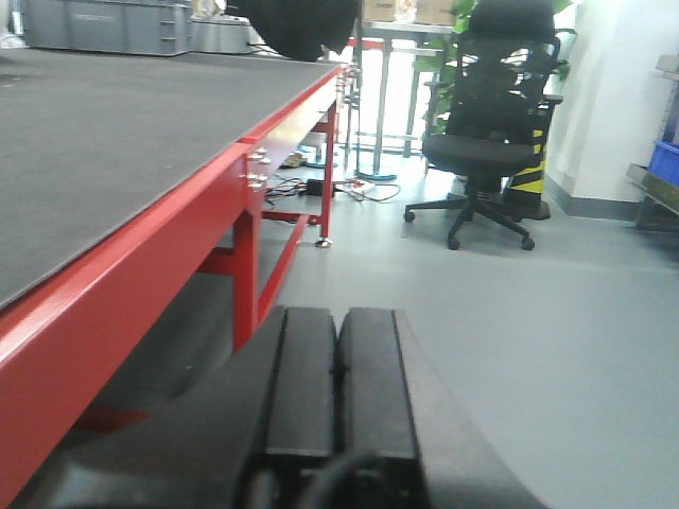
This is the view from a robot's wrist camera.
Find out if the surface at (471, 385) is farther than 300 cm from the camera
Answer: No
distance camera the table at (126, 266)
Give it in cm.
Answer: 43.6
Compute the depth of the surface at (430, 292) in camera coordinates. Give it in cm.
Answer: 202.0
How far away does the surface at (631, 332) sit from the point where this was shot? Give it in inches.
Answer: 71.9
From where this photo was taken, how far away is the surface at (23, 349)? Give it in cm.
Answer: 30.2
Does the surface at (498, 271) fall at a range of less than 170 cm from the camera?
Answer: No
